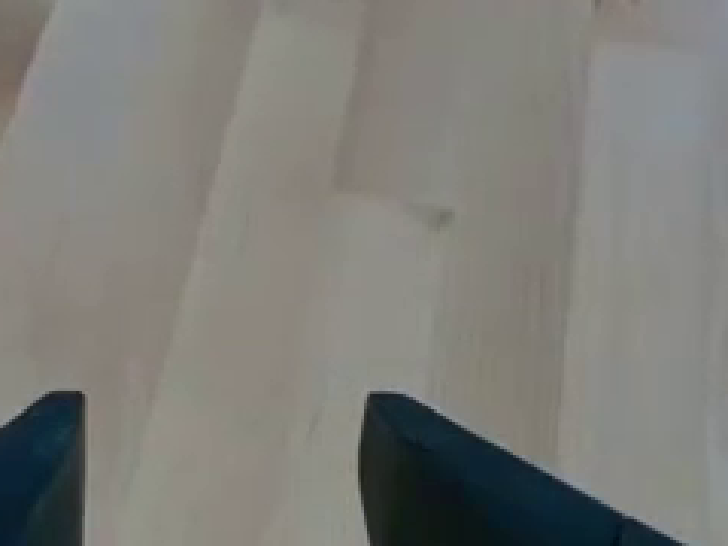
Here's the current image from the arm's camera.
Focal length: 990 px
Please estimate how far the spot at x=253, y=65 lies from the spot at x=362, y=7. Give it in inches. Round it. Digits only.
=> 2
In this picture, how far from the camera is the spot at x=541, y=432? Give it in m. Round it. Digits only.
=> 0.37
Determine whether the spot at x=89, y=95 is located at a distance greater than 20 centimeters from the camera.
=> yes
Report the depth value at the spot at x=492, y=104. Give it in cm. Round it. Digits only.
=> 43
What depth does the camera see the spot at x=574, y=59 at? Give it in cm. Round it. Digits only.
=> 45
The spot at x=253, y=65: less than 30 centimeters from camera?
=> no
